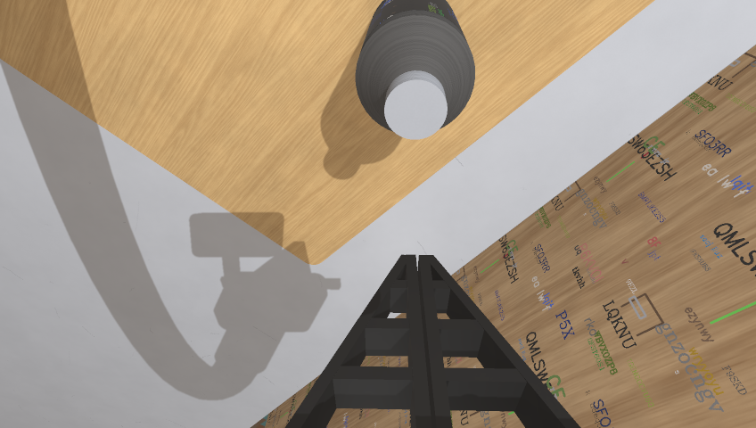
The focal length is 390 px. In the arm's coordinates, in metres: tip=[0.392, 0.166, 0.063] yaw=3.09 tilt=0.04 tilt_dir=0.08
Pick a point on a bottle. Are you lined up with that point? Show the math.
Bottle: pixel (414, 68)
Where the gripper would land: (413, 128)
Offset right in the image ≈ 0.000 m
Offset up in the image ≈ 0.023 m
Image right, in the arm's axes = (cos(yaw), sin(yaw)) = (cos(3.09), sin(3.09)) = (-0.999, 0.052)
Image up, in the arm's axes = (-sin(yaw), cos(yaw)) = (-0.052, -0.999)
Move = offset right × image right + offset up × image up = 0.000 × (-0.999, 0.052) + 0.023 × (-0.052, -0.999) = (-0.001, -0.023) m
Goal = tip + move = (0.392, 0.166) + (-0.001, -0.023) = (0.391, 0.143) m
Length of the move = √((-0.001)² + (-0.023)²) = 0.023 m
Lined up (within 0.02 m)? 0.023 ≥ 0.02, so no
